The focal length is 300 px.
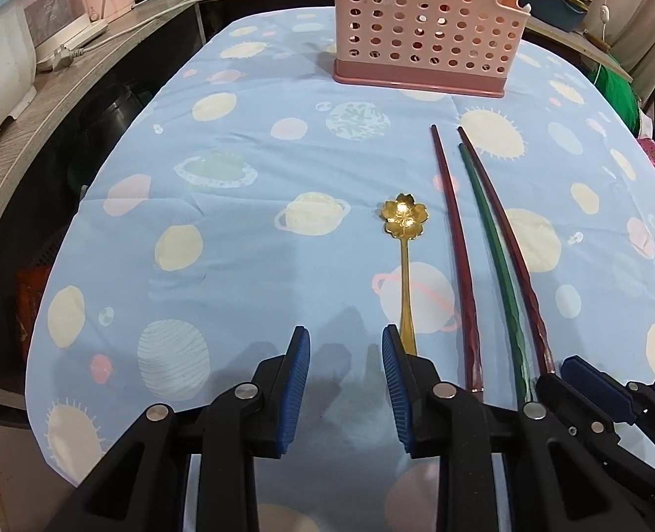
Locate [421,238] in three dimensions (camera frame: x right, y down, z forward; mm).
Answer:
(56, -16, 176)

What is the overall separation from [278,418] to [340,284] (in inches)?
3.87

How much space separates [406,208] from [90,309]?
0.721 ft

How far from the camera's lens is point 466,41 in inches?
7.78

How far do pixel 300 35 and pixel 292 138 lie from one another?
239 mm

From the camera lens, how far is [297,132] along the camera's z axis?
0.726 feet

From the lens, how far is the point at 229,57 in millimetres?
302

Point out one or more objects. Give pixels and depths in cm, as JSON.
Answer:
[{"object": "pink perforated plastic caddy", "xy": [426, 21], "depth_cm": 18.7}, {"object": "gold flower-bowled metal spoon", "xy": [405, 250], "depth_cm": 17.2}]

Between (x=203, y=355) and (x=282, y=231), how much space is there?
0.280 feet

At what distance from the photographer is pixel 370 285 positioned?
163mm

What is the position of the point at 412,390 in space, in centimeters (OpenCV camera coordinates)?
(2.4, 3.6, 8.0)

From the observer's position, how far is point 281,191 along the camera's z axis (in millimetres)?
195

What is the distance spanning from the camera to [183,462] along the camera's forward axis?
65 mm

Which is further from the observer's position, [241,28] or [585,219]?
[241,28]

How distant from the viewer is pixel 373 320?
0.155 m

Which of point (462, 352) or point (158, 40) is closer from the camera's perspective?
point (462, 352)

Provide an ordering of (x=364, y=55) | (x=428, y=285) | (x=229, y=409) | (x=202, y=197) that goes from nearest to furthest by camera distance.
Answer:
(x=229, y=409)
(x=428, y=285)
(x=202, y=197)
(x=364, y=55)

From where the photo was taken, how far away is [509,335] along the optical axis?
14.5 cm
